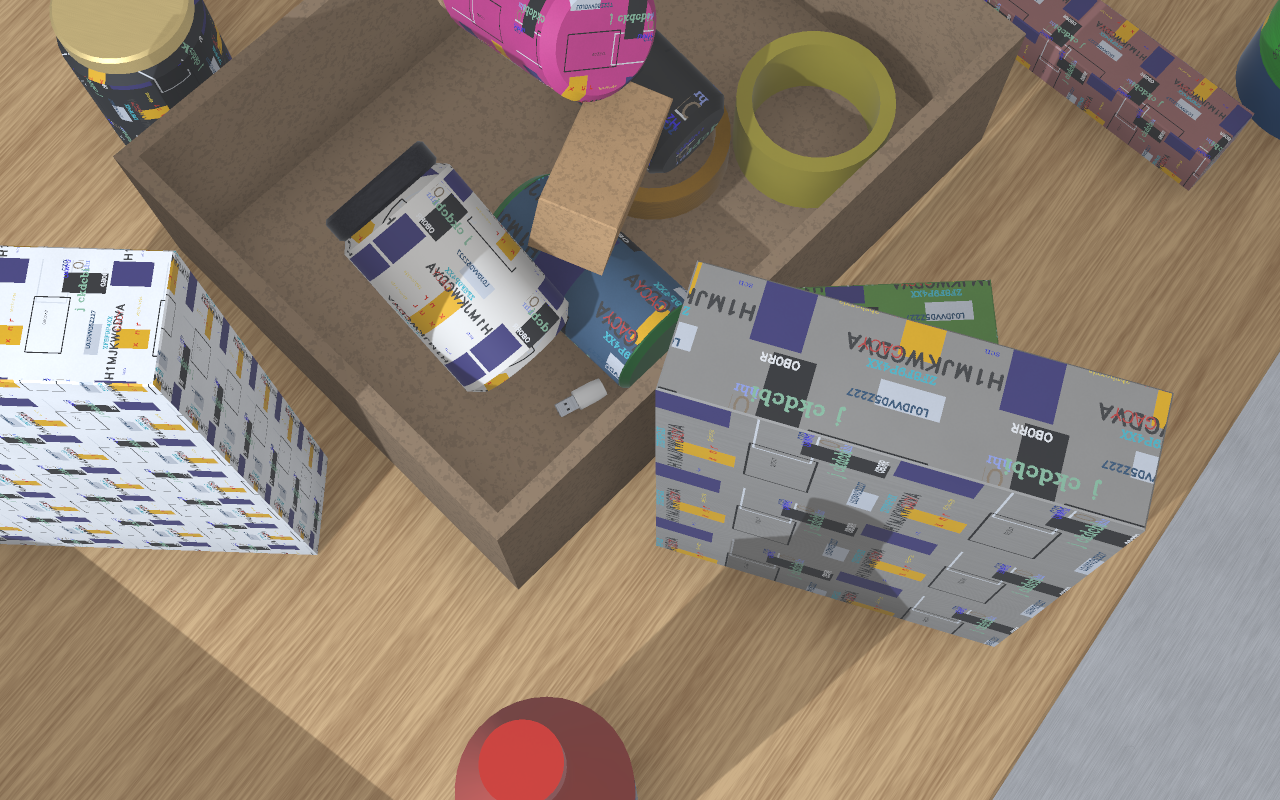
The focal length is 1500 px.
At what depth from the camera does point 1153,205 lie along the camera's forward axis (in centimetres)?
92.3

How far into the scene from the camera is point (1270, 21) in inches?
35.37

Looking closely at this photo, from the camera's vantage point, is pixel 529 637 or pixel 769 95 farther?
pixel 769 95

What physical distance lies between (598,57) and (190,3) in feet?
0.804

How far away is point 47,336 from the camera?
586 millimetres

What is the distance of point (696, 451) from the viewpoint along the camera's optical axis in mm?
660

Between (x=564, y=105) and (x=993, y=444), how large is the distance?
45.1 centimetres

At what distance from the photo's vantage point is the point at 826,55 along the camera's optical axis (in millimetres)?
913

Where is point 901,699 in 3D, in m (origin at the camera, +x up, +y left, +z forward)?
(-0.165, -0.144, 0.829)

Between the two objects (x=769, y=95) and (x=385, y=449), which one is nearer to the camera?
(x=385, y=449)

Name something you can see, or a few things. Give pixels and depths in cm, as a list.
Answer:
- jar [450, 269]: 78.0 cm
- plug [582, 397]: 87.1 cm

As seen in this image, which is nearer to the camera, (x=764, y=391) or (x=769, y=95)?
(x=764, y=391)

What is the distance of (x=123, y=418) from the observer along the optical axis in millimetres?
621

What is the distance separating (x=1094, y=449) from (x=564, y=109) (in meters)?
0.468

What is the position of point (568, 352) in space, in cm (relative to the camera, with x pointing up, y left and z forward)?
(2.8, 4.2, 89.3)

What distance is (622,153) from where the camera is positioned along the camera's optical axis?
79.8 centimetres

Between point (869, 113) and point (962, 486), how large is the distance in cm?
39.2

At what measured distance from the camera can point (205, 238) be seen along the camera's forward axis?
79.0 cm
